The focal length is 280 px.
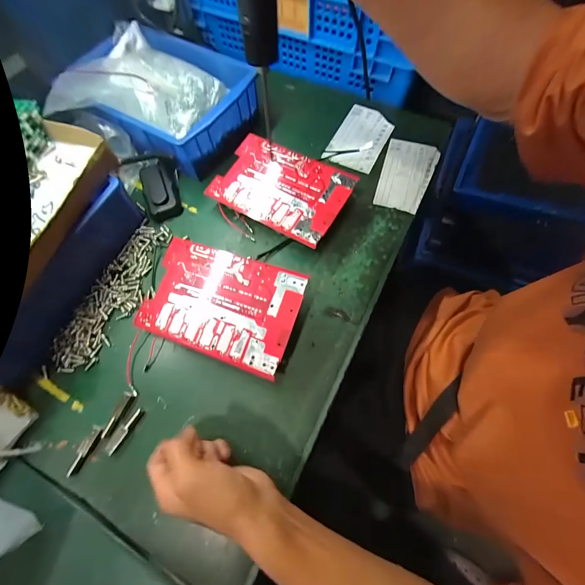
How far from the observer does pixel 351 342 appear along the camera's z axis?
36.6 cm

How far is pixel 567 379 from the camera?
0.766ft

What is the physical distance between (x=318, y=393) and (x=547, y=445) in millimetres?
212

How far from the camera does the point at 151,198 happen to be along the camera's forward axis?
43.9cm

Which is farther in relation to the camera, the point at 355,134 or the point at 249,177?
the point at 355,134

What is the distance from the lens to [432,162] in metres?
0.480

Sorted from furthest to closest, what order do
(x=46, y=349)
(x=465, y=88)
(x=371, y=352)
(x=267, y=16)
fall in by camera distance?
(x=371, y=352) > (x=46, y=349) > (x=465, y=88) > (x=267, y=16)

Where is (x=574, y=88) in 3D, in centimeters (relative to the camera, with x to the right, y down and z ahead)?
(21.5, -15.5, 21.3)

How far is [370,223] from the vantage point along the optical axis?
0.436 metres

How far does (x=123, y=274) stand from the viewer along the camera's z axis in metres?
0.408

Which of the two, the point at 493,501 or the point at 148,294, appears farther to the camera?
the point at 148,294

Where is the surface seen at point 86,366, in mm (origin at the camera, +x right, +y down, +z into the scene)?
(-262, 94, 357)

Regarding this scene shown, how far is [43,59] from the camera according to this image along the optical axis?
19.87 inches

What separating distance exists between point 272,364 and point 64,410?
0.858 ft

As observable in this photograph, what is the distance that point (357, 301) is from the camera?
1.269 feet

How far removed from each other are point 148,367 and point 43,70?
59.9cm

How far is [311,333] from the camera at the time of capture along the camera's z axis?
14.58 inches

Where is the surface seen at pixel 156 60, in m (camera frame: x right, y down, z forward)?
(-0.226, -0.386, 0.465)

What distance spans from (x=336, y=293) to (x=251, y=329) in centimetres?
13.3

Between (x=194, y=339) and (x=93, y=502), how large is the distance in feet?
0.654

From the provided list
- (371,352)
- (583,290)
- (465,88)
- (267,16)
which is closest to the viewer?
(583,290)

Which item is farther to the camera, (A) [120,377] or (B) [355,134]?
(B) [355,134]

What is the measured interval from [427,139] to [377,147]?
14.2cm
